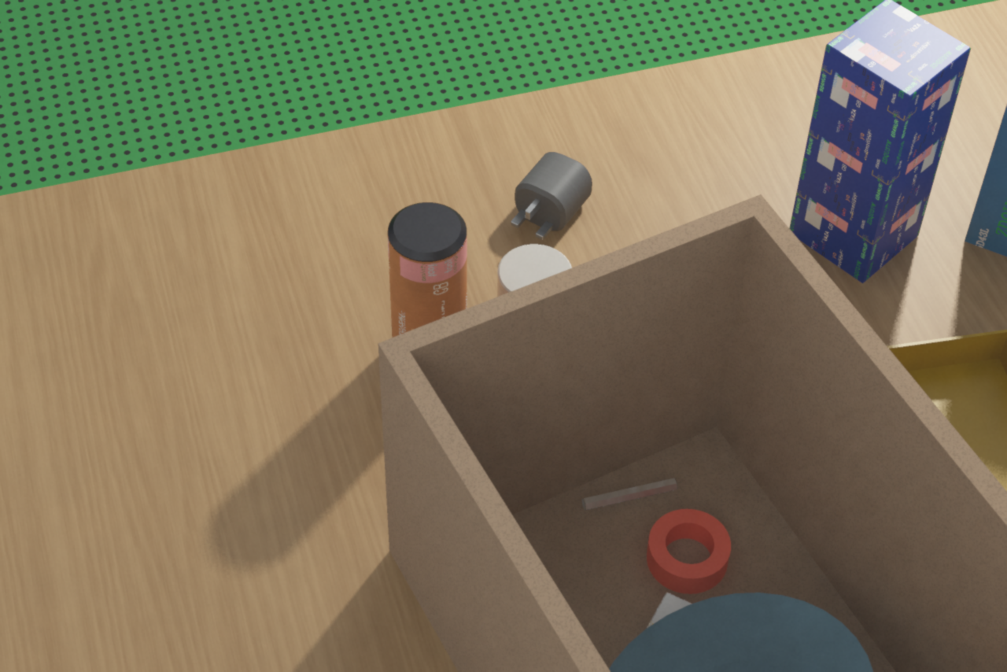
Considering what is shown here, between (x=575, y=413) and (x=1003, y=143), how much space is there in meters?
0.388

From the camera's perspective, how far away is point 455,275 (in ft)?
4.158

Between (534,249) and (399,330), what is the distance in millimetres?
113

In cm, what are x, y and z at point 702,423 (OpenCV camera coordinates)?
(13.8, 6.1, 130.7)

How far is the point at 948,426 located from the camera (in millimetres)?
1054

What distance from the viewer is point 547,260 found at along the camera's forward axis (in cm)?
132.9

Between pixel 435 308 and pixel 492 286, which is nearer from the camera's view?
pixel 435 308

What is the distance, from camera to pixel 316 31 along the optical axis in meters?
2.471

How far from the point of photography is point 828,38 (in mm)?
1579

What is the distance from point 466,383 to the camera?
3.714 feet

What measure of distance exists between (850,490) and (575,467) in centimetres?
19.3

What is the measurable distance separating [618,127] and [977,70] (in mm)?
307

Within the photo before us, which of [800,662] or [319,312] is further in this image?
[319,312]

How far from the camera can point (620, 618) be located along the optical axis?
1222 mm

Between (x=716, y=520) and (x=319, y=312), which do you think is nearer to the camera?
(x=716, y=520)

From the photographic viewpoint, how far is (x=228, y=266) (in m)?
1.409

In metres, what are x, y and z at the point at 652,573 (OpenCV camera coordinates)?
(0.098, 0.156, 1.242)
